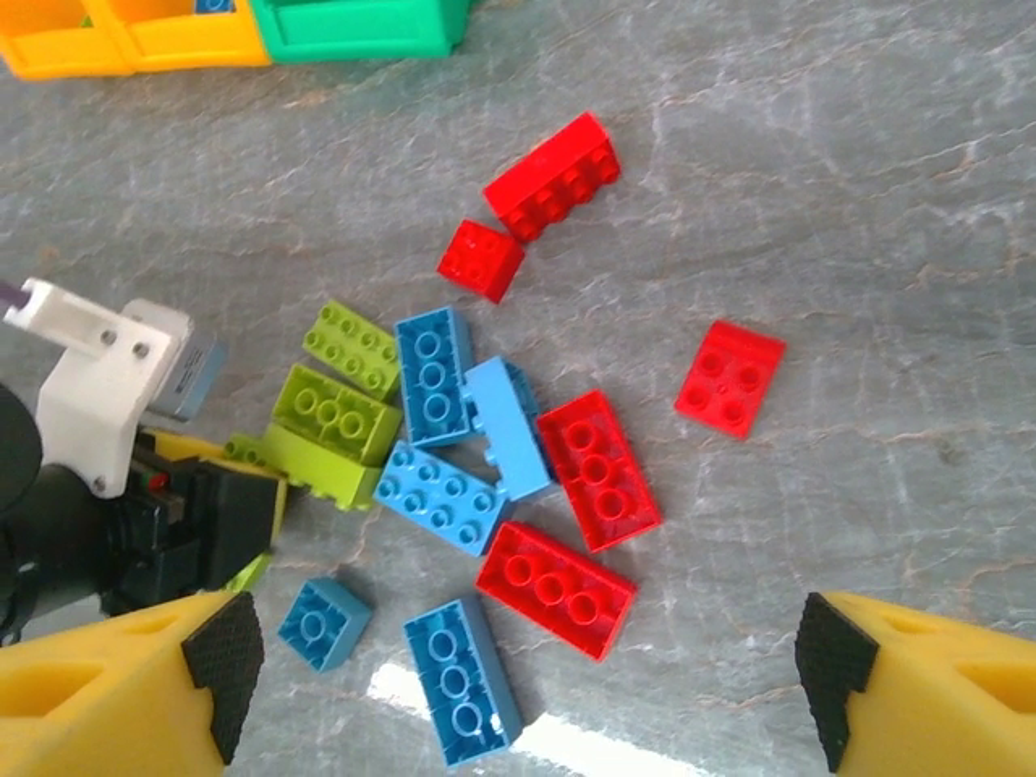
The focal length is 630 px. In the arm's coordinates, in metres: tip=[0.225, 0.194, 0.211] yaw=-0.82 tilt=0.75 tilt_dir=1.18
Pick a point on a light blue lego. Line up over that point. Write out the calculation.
Light blue lego: pixel (476, 719)
Spot straight below the gripper: (689, 556)
Error right in the image ≈ -0.094 m
Error up in the image ≈ -0.070 m
Image right, in the arm's axes = (cos(yaw), sin(yaw)) = (cos(-0.82), sin(-0.82)) = (0.682, -0.731)
Image up, in the arm's axes = (-sin(yaw), cos(yaw)) = (0.731, 0.682)
Move = error right × image right + error up × image up = -0.094 × (0.682, -0.731) + (-0.070) × (0.731, 0.682) = (-0.115, 0.021) m
Goal = tip + move = (0.225, 0.194) + (-0.115, 0.021) = (0.110, 0.215) m
Distance to move = √((-0.115)² + 0.021²) = 0.117 m
Lined up to begin with (within 0.02 m)? 0.117 ≥ 0.02, so no
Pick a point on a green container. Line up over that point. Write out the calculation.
Green container: pixel (303, 31)
Spot straight below the gripper: (689, 556)
Error right in the image ≈ -0.194 m
Error up in the image ≈ 0.288 m
Image right, in the arm's axes = (cos(yaw), sin(yaw)) = (cos(-0.82), sin(-0.82)) = (0.682, -0.731)
Image up, in the arm's axes = (-sin(yaw), cos(yaw)) = (0.731, 0.682)
Move = error right × image right + error up × image up = -0.194 × (0.682, -0.731) + 0.288 × (0.731, 0.682) = (0.078, 0.338) m
Goal = tip + move = (0.225, 0.194) + (0.078, 0.338) = (0.303, 0.532) m
Distance to move = √(0.078² + 0.338²) = 0.347 m
Lined up to begin with (within 0.02 m)? 0.347 ≥ 0.02, so no
